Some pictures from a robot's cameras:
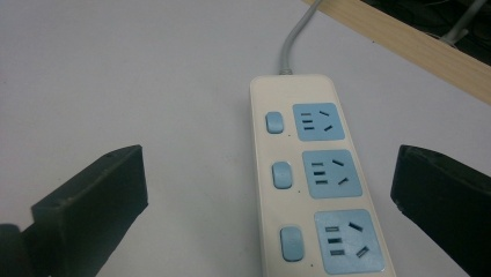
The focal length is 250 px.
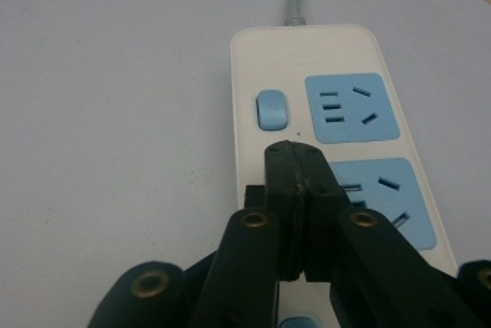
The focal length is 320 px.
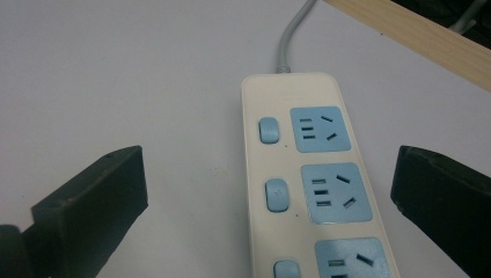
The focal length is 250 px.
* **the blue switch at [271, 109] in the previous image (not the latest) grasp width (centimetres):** 1
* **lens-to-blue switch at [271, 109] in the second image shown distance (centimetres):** 13
